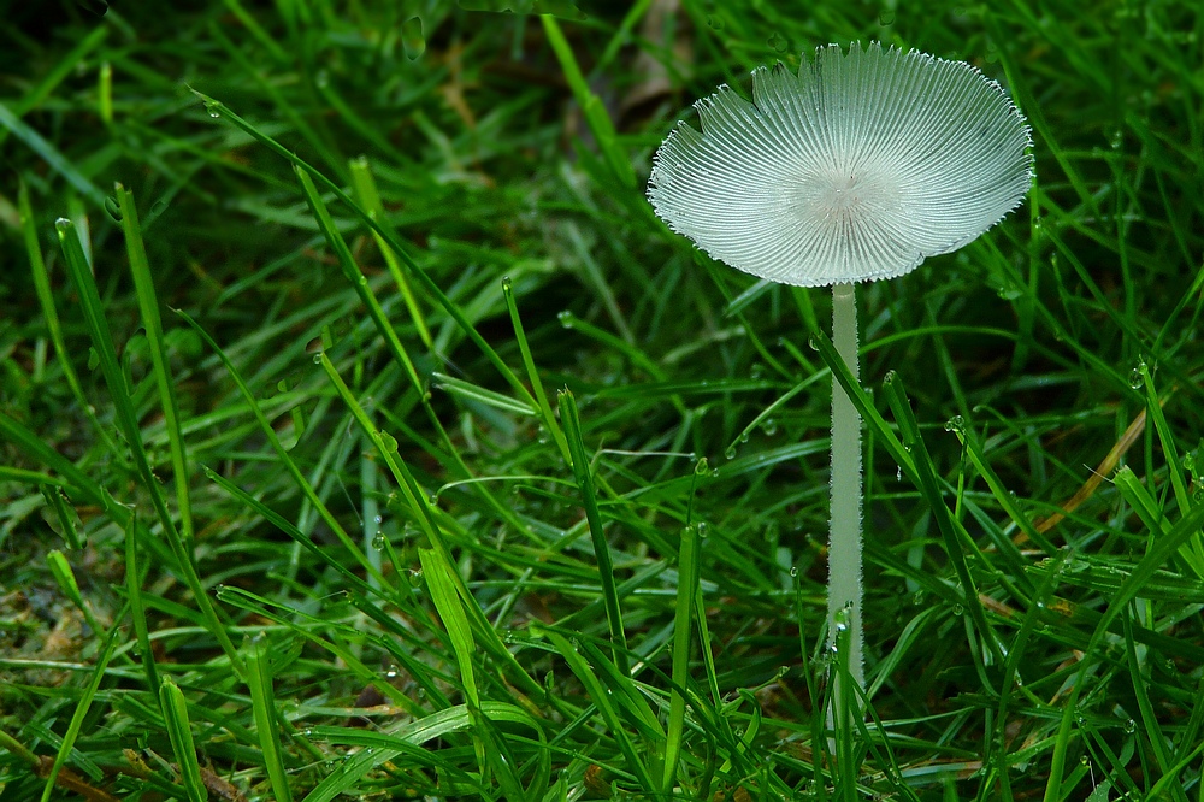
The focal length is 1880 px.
### Would the mushroom at (845, 206) make it through a 5 centimeters-wide passage?
Yes.

### Tell me the actual length of the mushroom at (845, 206). Answer in a sentence.
End to end, the mushroom at (845, 206) spans about 6.6 centimeters.

### What depth does the camera see the mushroom stem at (845, 490) at? Answer in a sentence.
Looking through the camera, the mushroom stem at (845, 490) is about 19.4 centimeters away.

